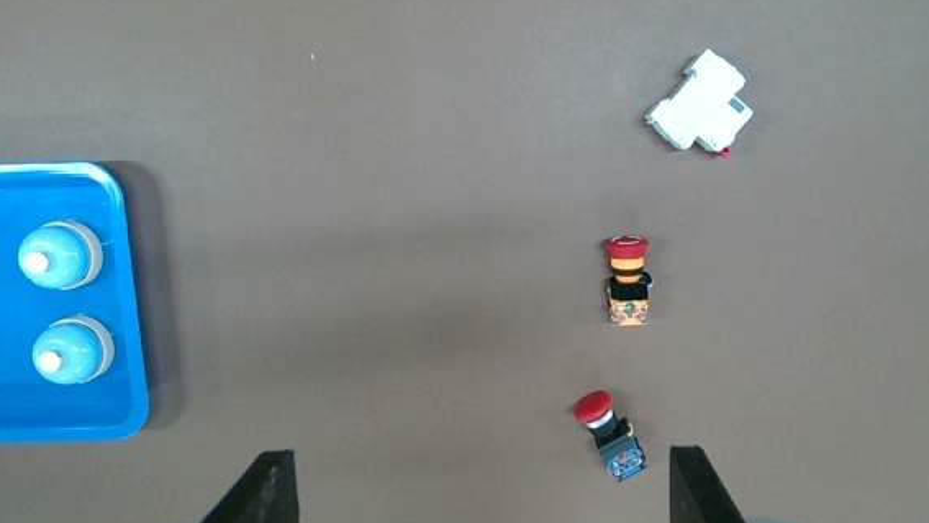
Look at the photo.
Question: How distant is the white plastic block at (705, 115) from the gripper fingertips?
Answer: 17.2 in.

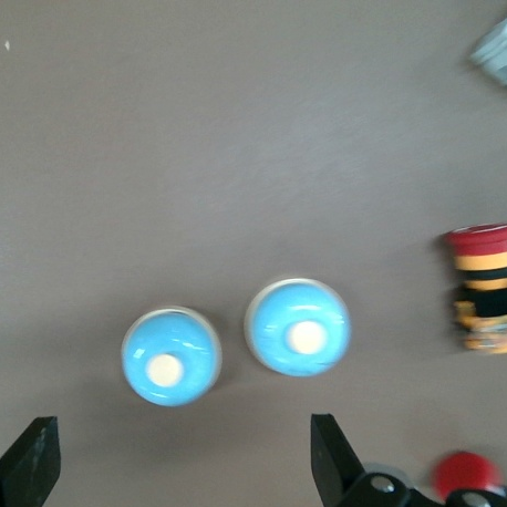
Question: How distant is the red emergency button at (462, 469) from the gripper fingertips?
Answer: 8.4 in.

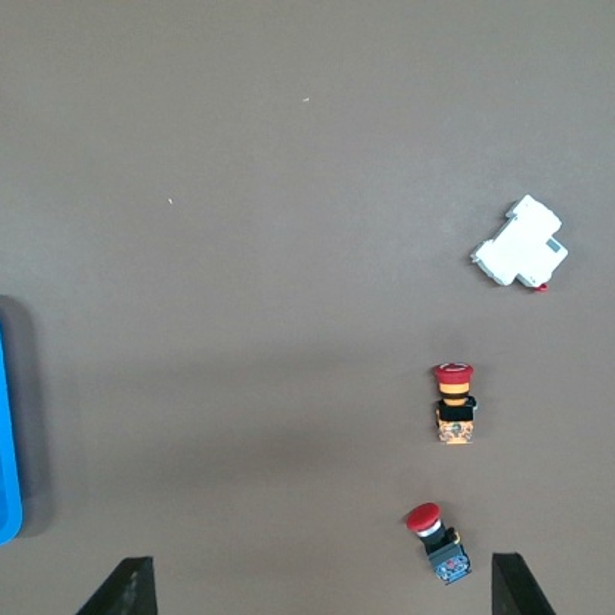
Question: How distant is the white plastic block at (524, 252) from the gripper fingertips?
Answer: 17.2 in.

